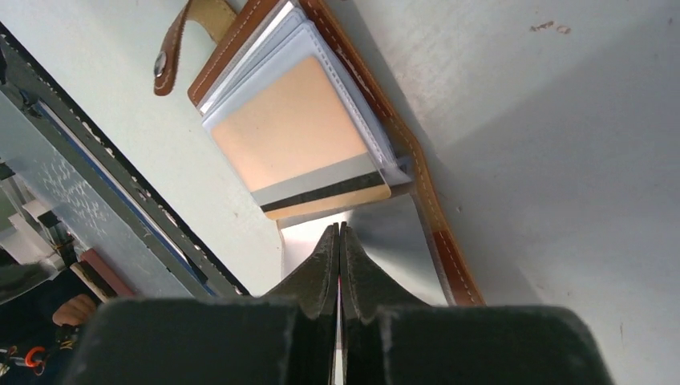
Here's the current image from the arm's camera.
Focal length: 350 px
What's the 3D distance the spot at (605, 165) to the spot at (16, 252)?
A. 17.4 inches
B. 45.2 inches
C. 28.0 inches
B
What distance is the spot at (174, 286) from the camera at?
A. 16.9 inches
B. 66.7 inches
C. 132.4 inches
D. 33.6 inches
A
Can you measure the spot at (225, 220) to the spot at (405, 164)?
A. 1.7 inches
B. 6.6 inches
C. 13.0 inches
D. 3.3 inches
B
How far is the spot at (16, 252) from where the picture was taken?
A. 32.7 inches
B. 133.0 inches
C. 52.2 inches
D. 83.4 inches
A
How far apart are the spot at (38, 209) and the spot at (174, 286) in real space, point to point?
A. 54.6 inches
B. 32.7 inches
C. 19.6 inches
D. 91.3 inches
C
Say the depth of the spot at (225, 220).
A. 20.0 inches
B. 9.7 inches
B
